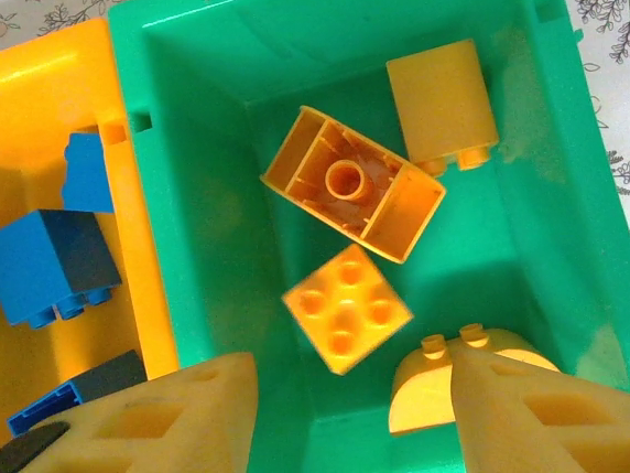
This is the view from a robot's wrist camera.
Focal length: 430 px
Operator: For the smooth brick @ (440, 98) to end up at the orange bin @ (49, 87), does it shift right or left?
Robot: left
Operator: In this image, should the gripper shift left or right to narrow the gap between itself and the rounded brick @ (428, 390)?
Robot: right
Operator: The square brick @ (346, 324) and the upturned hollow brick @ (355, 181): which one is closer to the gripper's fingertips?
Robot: square brick
